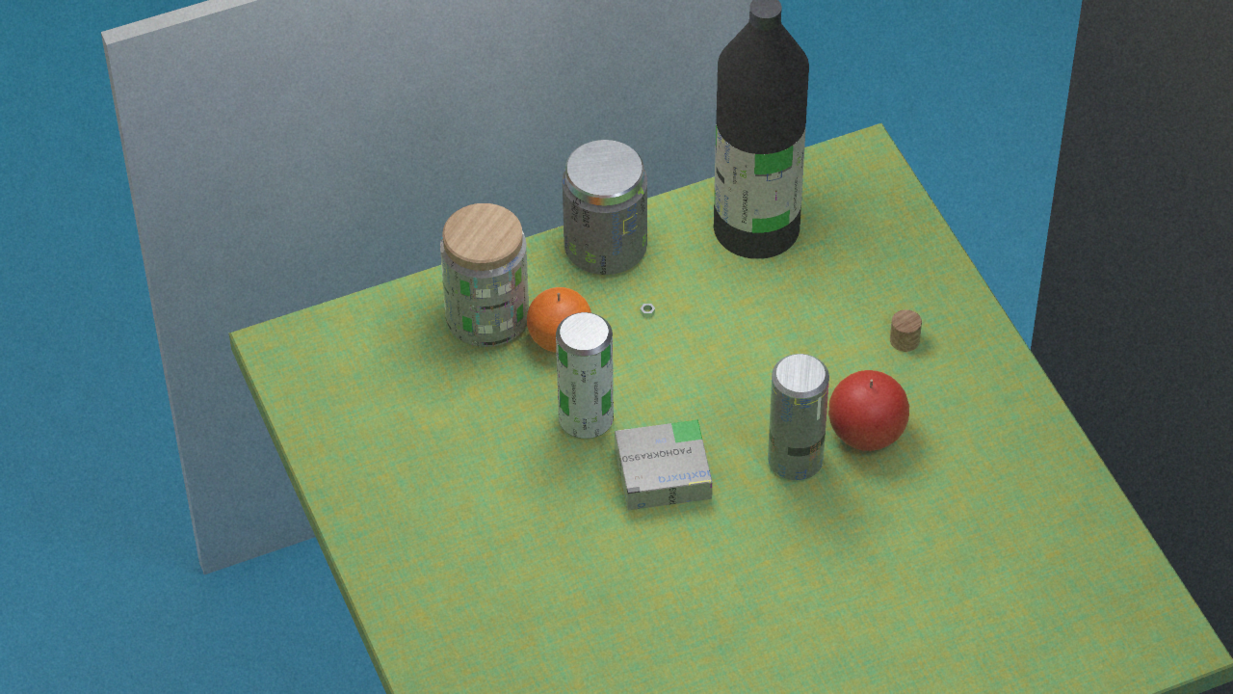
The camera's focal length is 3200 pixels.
I'd like to know the width of the can near column 585, row 375. Tell me briefly. Answer: Just about 0.05 metres.
What's the distance from my viewpoint to the can near column 585, row 375? Tell me briefly. Answer: Roughly 2.99 metres from the viewpoint.
From the camera, how far is the bottle? Tell me briefly. Answer: It's 3.08 metres away.
What's the depth to the cylinder near column 905, row 331? Tell me briefly. Answer: About 3.12 metres from the camera.
